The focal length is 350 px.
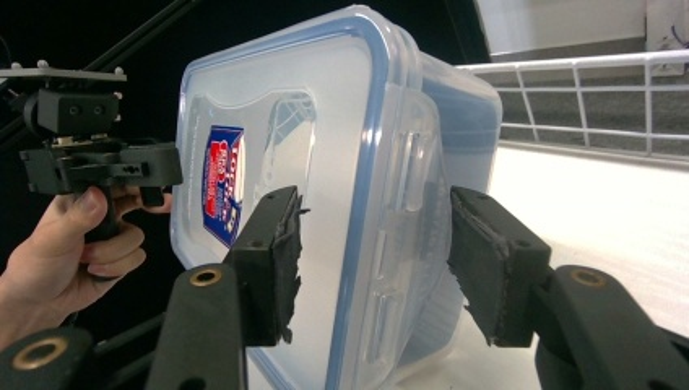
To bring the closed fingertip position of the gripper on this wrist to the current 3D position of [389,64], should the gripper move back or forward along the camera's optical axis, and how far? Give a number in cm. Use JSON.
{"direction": "back", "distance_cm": 3.0}

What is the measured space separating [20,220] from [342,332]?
1.211 m

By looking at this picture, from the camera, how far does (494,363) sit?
302 mm

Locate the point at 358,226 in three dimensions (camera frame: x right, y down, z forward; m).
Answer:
(0.004, 0.008, 0.087)

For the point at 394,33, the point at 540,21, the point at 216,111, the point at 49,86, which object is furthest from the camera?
the point at 540,21

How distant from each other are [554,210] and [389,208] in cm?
36.1

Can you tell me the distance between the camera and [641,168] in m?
0.360

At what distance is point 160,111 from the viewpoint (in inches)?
41.19

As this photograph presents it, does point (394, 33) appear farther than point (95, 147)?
No

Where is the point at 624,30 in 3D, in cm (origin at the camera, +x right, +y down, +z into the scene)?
(105.9, -62.1, 132.3)

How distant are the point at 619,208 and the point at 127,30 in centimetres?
116.6

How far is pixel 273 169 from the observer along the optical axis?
6.32 inches

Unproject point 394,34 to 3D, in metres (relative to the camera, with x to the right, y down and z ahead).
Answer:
(0.012, -0.038, 0.083)

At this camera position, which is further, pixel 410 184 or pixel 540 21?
pixel 540 21

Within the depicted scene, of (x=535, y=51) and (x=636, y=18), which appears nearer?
(x=636, y=18)

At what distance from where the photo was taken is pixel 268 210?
8.4 cm

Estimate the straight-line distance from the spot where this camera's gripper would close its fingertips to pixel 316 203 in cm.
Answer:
1.8

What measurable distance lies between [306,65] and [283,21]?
116.1cm

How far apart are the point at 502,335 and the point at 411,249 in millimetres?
32

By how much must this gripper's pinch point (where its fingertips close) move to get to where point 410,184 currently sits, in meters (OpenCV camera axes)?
(0.008, -0.009, -0.021)

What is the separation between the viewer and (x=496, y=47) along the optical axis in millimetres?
1761

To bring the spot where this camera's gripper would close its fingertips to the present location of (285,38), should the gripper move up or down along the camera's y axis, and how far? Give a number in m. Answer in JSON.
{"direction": "up", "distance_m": 0.069}

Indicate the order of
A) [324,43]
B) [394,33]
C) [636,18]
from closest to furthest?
[394,33] → [324,43] → [636,18]

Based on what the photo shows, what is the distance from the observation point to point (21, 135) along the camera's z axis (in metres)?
0.875

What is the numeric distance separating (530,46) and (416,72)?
1.873 meters

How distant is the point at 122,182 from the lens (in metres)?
0.228

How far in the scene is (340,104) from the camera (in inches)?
3.91
